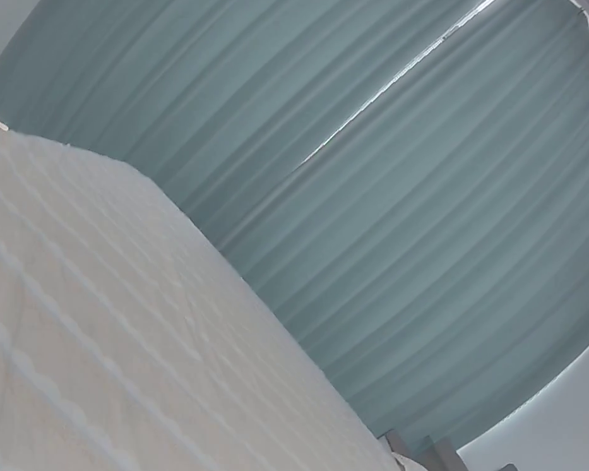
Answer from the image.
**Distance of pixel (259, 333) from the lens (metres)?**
0.787 metres.

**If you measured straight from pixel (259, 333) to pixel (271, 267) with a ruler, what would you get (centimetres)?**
71.1 centimetres.

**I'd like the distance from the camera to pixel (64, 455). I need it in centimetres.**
14.3 centimetres.

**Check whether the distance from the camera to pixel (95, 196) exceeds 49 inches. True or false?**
False.

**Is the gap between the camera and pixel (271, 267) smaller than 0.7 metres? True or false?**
False.

